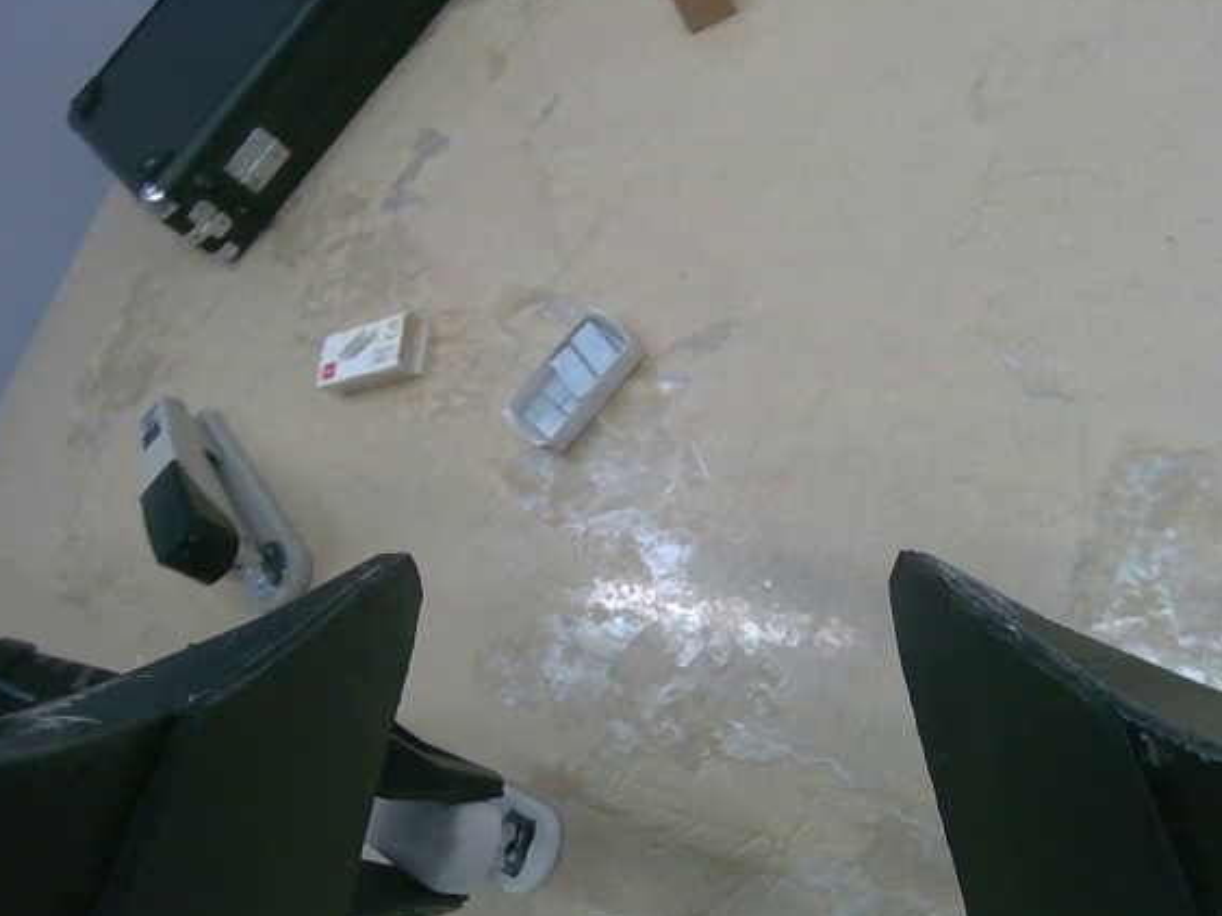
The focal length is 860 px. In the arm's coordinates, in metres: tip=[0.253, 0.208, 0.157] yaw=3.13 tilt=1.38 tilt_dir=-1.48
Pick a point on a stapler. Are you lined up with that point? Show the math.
Stapler: pixel (207, 513)
Going straight down, the gripper lands at: (871, 719)
Gap right in the picture ≈ -0.260 m
Gap up in the picture ≈ 0.100 m
Picture right, in the arm's axes = (cos(yaw), sin(yaw)) = (cos(3.13), sin(3.13)) = (-1.000, 0.012)
Picture up, in the arm's axes = (-sin(yaw), cos(yaw)) = (-0.012, -1.000)
Move = gap right · picture right + gap up · picture up = -0.260 · (-1.000, 0.012) + 0.100 · (-0.012, -1.000) = (0.259, -0.103) m
New position = tip + move = (0.253, 0.208) + (0.259, -0.103) = (0.512, 0.105) m
Length of the move = √(0.259² + (-0.103)²) = 0.279 m
Lined up (within 0.02 m)? 0.279 ≥ 0.02, so no
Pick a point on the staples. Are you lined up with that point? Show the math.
Staples: pixel (576, 380)
Going straight down, the gripper lands at: (871, 719)
Gap right in the picture ≈ -0.100 m
Gap up in the picture ≈ 0.142 m
Picture right, in the arm's axes = (cos(yaw), sin(yaw)) = (cos(3.13), sin(3.13)) = (-1.000, 0.012)
Picture up, in the arm's axes = (-sin(yaw), cos(yaw)) = (-0.012, -1.000)
Move = gap right · picture right + gap up · picture up = -0.100 · (-1.000, 0.012) + 0.142 · (-0.012, -1.000) = (0.098, -0.143) m
New position = tip + move = (0.253, 0.208) + (0.098, -0.143) = (0.351, 0.065) m
Length of the move = √(0.098² + (-0.143)²) = 0.173 m
Lined up (within 0.02 m)? 0.173 ≥ 0.02, so no
